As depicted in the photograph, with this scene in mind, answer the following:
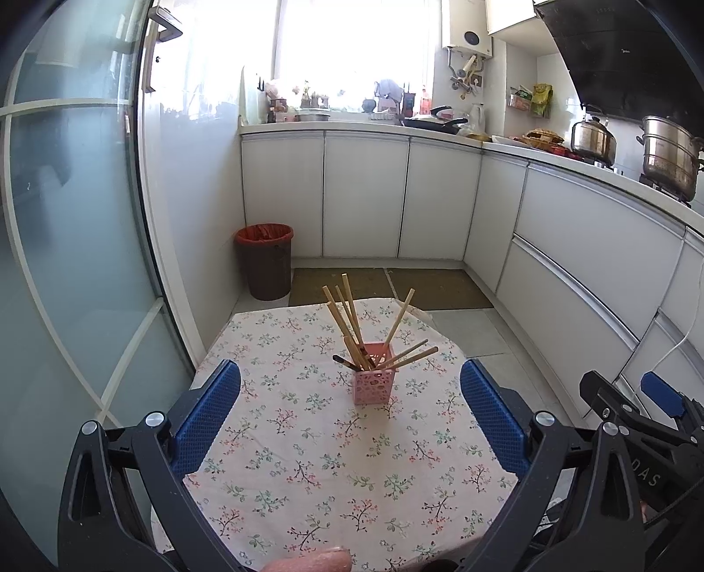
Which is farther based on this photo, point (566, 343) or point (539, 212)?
point (539, 212)

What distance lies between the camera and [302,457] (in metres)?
0.382

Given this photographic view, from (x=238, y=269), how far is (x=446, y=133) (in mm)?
1277

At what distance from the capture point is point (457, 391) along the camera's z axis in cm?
51.3

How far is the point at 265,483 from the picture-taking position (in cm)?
33.1

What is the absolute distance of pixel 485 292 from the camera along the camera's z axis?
133.4 cm

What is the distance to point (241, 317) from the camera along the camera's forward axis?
0.692 metres

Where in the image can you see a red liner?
(265, 233)

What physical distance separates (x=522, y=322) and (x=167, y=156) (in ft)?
4.472

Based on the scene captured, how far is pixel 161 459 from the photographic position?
0.162ft

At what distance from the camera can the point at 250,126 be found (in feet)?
3.380

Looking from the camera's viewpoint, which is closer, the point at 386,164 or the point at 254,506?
the point at 254,506

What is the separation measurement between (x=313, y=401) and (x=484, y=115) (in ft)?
6.456

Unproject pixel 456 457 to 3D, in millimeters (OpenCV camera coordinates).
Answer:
(181, 296, 381)

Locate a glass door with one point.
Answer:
(66, 242)

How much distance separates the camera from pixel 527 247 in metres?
0.928

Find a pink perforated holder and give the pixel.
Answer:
(373, 386)

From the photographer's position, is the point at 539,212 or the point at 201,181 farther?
the point at 539,212

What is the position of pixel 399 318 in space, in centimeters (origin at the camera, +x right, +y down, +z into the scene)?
(8.7, 5.5, 49.3)

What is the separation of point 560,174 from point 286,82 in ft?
5.494

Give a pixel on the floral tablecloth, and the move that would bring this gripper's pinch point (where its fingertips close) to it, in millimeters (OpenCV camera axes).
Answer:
(308,440), offset (-76, 228, 283)
